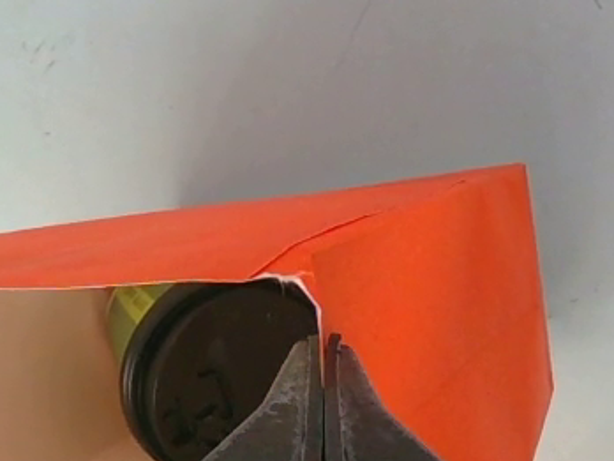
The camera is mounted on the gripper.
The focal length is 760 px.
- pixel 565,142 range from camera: 43 cm
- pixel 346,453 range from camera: 9 cm
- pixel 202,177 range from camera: 46 cm
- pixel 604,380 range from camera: 41 cm
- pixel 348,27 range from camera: 45 cm
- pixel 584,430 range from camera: 41 cm
